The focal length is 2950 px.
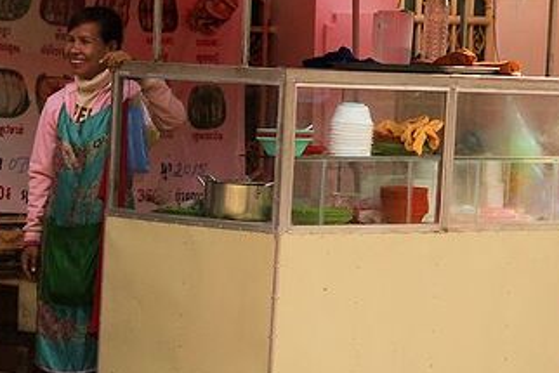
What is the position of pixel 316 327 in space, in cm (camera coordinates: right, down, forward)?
(14, 54, 1134)

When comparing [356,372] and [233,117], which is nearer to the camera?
[356,372]

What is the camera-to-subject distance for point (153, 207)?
12.0 m

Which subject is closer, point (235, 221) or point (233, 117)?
point (235, 221)

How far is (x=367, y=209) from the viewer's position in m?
11.7

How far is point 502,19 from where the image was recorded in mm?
16727

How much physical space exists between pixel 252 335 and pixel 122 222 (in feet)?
3.14

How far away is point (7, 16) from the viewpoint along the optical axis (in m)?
14.0

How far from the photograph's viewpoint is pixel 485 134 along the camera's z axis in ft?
40.3

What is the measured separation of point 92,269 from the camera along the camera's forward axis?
493 inches

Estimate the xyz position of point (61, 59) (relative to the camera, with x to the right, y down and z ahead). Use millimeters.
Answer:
(-1057, -615, 14330)

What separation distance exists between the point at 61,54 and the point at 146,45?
59 centimetres

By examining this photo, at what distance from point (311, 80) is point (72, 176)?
1.66 meters

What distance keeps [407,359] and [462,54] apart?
177 cm

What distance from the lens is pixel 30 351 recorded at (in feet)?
43.1

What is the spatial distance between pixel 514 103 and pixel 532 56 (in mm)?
4252

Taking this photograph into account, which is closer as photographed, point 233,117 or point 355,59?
point 355,59

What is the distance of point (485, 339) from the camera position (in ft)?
39.7

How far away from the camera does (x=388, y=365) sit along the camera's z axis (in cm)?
1168

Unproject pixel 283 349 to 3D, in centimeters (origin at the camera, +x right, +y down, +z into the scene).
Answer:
(2, 62, 1122)

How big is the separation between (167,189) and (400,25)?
4.91ft
